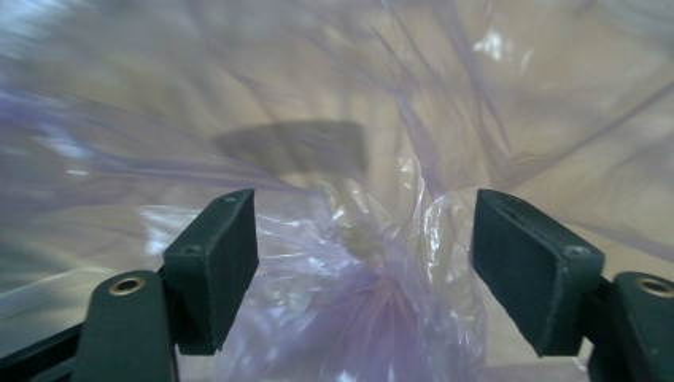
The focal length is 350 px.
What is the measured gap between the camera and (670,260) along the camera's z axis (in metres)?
0.246
